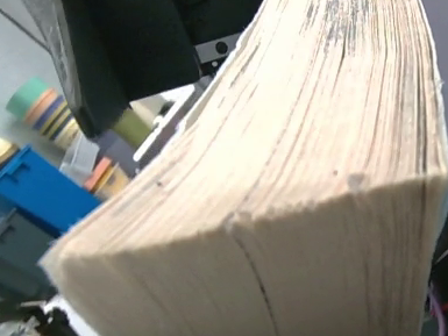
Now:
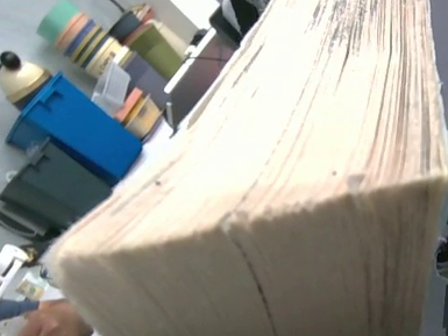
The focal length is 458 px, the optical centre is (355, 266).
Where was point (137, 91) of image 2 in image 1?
[106, 160]
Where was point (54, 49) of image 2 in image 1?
[22, 123]
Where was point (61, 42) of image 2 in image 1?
[29, 117]
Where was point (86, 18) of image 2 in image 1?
[56, 93]
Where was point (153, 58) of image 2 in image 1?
[121, 129]
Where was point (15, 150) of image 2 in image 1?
out of view
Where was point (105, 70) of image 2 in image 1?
[74, 142]
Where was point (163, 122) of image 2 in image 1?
hidden
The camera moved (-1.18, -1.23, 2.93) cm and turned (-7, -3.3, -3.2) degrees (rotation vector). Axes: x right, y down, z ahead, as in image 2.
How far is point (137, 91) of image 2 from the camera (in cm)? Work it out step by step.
In image 1: (106, 160)
Lens distortion: small
Without the rotation = (106, 160) rotated by (7, 3.3, 3.2) degrees = (138, 90)
Parallax in x = 138 - 137 = 1 px, too small to triangulate
Estimated depth ≈ 244.0 cm
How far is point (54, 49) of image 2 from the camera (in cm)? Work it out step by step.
In image 1: (22, 123)
Lens distortion: too large to triangulate
Estimated depth ≈ 235.5 cm
